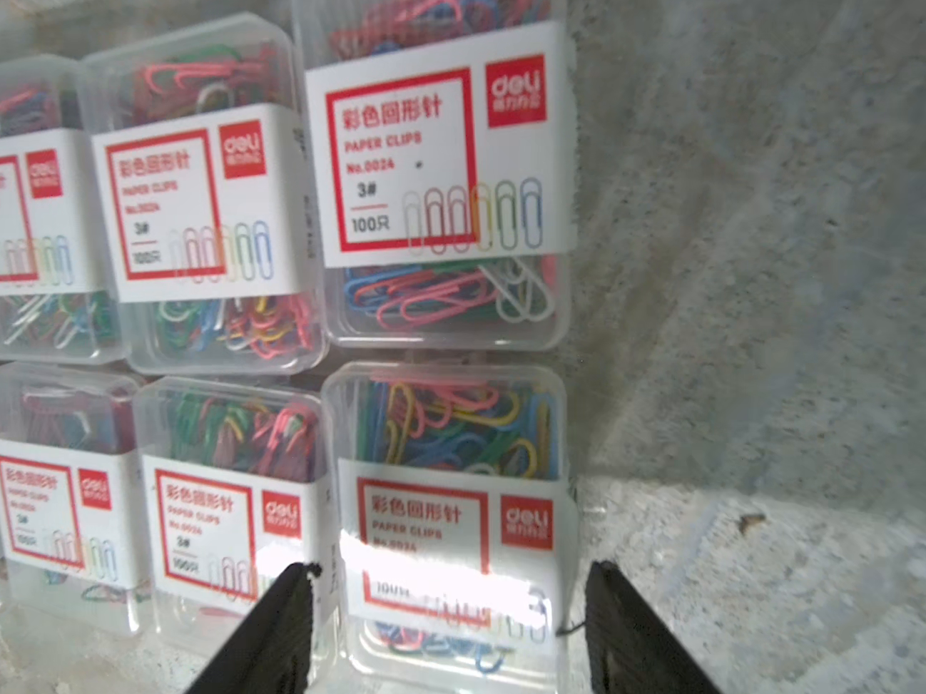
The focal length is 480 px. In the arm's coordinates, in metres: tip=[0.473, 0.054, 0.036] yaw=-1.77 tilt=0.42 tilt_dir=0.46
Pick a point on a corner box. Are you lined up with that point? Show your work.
Corner box: at (456, 429)
Going straight down, the gripper lands at: (448, 579)
Gap right in the picture ~ 0.000 m
Gap up in the picture ~ 0.029 m
Picture right, in the arm's axes = (cos(yaw), sin(yaw)) = (cos(-1.77), sin(-1.77)) = (-0.198, -0.980)
Picture up, in the arm's axes = (-sin(yaw), cos(yaw)) = (0.980, -0.198)
Move = gap right * picture right + gap up * picture up = 0.000 * (-0.198, -0.980) + 0.029 * (0.980, -0.198) = (0.028, -0.006) m
New position = tip + move = (0.473, 0.054) + (0.028, -0.006) = (0.501, 0.048) m
Length of the move = sqrt(0.028**2 + (-0.006)**2) = 0.029 m
Lined up (within 0.02 m)? 0.029 >= 0.02, so no
